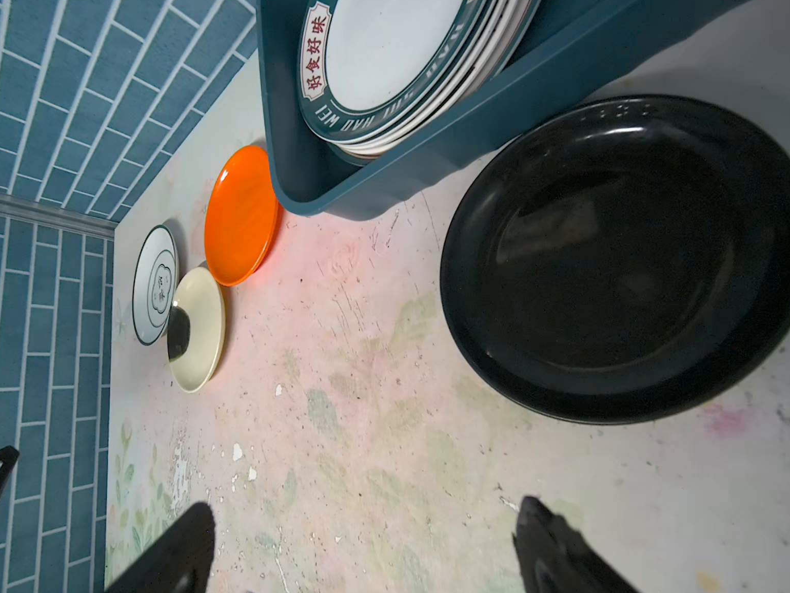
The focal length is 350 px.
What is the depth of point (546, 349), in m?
0.189
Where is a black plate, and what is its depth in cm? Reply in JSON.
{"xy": [629, 248], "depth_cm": 17.1}
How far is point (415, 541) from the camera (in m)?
0.241
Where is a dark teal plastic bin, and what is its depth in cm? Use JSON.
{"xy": [588, 40], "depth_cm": 13.9}
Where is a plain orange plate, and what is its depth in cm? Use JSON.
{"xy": [242, 211], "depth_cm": 41.8}
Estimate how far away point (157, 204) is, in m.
0.624
